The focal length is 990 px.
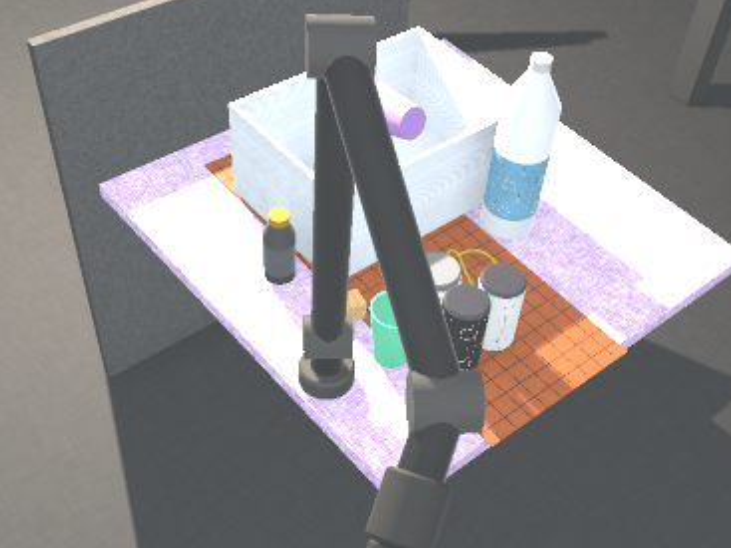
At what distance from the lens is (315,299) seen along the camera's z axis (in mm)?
1233

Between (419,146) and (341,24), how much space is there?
80.2 cm

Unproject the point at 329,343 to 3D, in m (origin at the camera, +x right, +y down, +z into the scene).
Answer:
(-0.046, 0.090, 1.286)

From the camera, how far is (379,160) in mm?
924

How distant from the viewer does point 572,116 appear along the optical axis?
2.865 m

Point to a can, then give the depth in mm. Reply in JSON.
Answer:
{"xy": [467, 321], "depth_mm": 1311}

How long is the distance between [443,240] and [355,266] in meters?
0.162

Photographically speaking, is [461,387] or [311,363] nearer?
[461,387]

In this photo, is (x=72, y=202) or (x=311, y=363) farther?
(x=72, y=202)

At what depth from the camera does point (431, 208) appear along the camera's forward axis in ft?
5.095

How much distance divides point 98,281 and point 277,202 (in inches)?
22.46

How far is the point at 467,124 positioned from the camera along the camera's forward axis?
1.687m

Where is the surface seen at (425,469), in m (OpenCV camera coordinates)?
(0.052, 0.172, 0.866)

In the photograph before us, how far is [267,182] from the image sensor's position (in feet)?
5.002

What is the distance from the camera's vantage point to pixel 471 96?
1647mm

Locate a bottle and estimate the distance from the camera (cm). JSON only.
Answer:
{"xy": [279, 248], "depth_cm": 144.4}

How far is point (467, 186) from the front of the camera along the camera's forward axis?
1.584 meters

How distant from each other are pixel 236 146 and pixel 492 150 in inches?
15.53
